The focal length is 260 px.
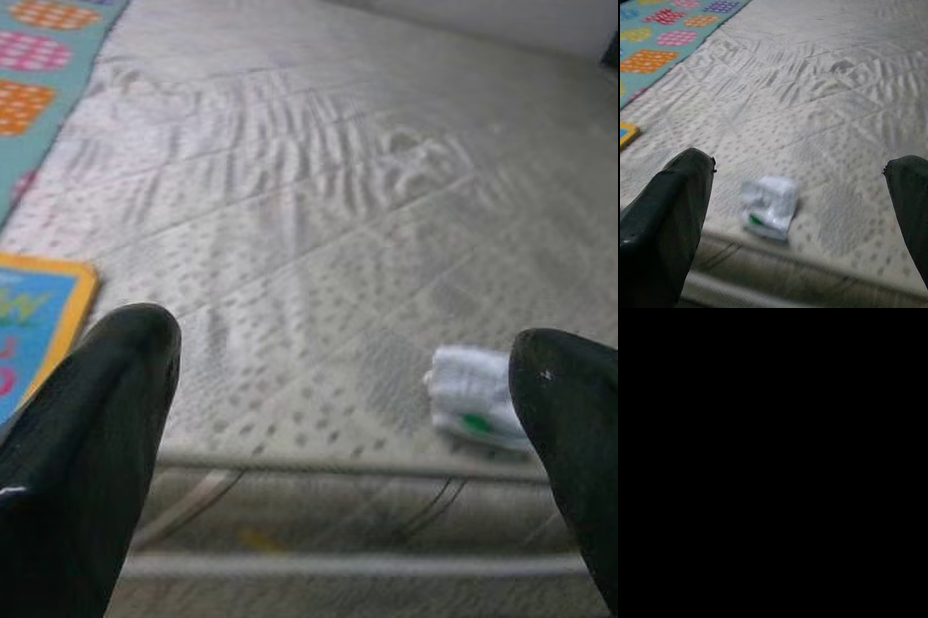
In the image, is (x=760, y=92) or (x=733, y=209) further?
(x=760, y=92)

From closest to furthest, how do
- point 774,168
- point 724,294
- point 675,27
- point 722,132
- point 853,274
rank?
point 853,274
point 724,294
point 774,168
point 722,132
point 675,27

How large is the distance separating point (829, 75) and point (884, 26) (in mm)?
423

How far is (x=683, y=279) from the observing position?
0.241 feet

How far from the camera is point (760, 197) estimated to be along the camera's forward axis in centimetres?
33.1

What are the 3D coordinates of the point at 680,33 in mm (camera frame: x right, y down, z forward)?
(-304, -391, 842)

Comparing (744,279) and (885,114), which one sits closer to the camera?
(744,279)

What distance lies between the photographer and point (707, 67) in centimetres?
66.4

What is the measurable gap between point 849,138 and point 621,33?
826 mm

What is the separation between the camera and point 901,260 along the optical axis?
0.294 metres

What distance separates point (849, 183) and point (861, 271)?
126 millimetres

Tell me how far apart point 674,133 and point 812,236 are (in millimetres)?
309

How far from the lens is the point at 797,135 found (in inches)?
18.01

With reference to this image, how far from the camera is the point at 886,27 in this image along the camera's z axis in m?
0.852

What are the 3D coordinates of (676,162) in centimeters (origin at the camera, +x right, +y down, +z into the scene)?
(-3.1, 0.3, 8.3)

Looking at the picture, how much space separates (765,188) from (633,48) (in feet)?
2.234

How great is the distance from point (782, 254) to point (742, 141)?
0.209 metres

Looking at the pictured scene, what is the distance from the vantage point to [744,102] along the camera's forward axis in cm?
53.9

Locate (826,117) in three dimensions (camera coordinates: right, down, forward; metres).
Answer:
(0.099, -0.068, 0.491)

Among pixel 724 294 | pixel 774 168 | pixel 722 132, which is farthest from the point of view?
pixel 722 132

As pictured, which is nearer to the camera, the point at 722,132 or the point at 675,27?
the point at 722,132

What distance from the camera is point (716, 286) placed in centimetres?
33.8

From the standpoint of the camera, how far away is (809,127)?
0.471 m
